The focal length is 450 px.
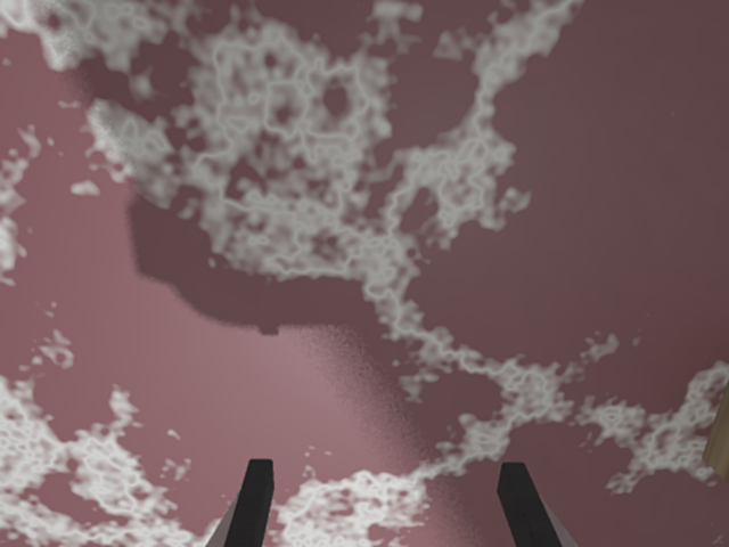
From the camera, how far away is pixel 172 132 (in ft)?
0.379

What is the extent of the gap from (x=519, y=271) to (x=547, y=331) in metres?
0.023

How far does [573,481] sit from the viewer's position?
0.543ft

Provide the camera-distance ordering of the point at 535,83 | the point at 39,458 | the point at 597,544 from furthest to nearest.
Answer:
the point at 597,544
the point at 39,458
the point at 535,83

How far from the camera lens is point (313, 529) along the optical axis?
167 millimetres

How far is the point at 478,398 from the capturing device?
15.0cm

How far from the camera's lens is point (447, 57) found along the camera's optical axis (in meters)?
0.112

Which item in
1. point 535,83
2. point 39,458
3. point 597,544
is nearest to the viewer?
point 535,83

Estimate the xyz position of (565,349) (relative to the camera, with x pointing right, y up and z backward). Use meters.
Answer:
(0.065, -0.025, -0.145)

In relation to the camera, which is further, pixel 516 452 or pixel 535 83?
pixel 516 452

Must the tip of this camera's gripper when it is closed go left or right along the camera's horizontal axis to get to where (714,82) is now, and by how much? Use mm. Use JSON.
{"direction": "right", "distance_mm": 88}

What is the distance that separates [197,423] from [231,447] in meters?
0.015

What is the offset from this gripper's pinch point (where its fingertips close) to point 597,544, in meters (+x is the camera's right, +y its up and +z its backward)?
(0.088, -0.063, -0.078)

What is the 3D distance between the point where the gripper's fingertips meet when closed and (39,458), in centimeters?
12.6

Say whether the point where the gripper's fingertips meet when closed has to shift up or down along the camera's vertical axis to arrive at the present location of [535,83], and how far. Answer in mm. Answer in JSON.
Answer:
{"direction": "up", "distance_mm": 95}

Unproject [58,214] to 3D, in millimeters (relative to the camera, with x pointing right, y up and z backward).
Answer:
(-83, 16, -121)

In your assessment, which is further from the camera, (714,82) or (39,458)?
(39,458)

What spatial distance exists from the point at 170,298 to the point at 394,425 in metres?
0.084

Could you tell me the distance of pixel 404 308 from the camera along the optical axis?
137mm

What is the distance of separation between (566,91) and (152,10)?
0.105m

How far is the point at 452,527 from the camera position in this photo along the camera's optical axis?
171 millimetres

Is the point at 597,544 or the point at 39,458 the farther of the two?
the point at 597,544

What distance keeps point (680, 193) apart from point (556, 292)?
44 mm

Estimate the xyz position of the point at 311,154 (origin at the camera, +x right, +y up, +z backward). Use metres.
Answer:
(-0.014, 0.032, -0.119)

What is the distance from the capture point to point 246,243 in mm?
127

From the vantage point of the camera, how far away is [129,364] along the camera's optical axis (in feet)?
0.455

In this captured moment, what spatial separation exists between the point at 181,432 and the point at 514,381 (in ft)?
0.368
